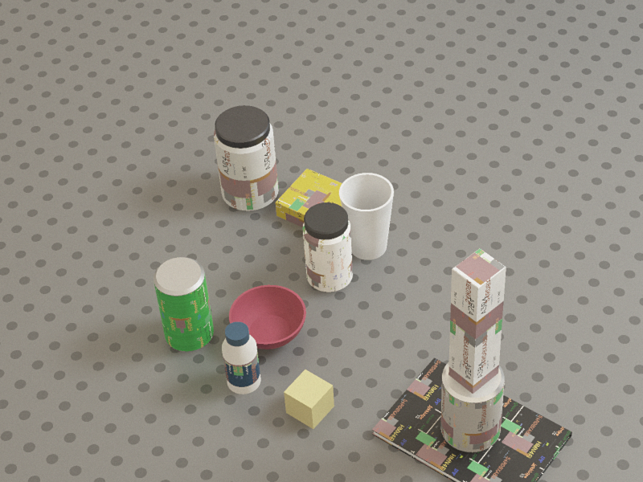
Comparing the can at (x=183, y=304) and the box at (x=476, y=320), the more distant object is the can.
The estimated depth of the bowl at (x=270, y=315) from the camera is 6.3 feet.
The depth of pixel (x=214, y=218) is 6.7 feet.
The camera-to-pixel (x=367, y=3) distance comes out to 7.8 feet.
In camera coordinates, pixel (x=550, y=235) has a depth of 6.5 feet.
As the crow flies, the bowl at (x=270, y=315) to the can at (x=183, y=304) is 0.5 feet.
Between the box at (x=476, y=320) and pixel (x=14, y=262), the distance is 2.5 feet.
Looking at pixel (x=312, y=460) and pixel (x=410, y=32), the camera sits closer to pixel (x=312, y=460).
